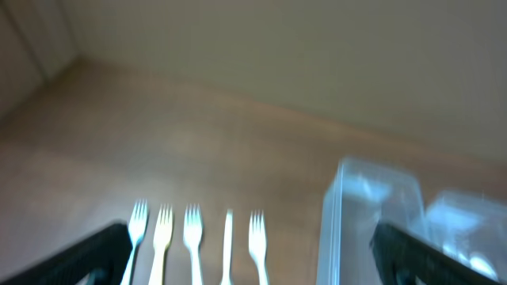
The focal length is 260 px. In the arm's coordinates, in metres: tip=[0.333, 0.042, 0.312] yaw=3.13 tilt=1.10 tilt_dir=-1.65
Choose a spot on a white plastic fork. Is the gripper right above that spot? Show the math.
White plastic fork: pixel (257, 242)
Where the gripper would land: below the image
Offset right in the image ≈ 0.048 m
Offset up in the image ≈ 0.091 m
Image right, in the arm's axes = (cos(yaw), sin(yaw)) = (cos(3.13), sin(3.13)) = (-1.000, 0.012)
Image up, in the arm's axes = (-sin(yaw), cos(yaw)) = (-0.012, -1.000)
Move = offset right · image right + offset up · image up = 0.048 · (-1.000, 0.012) + 0.091 · (-0.012, -1.000) = (-0.049, -0.090) m
New position = tip + move = (0.333, 0.042) + (-0.049, -0.090) = (0.284, -0.048) m
Distance to move = √((-0.049)² + (-0.090)²) = 0.102 m
Lined up (within 0.02 m)? 0.102 ≥ 0.02, so no
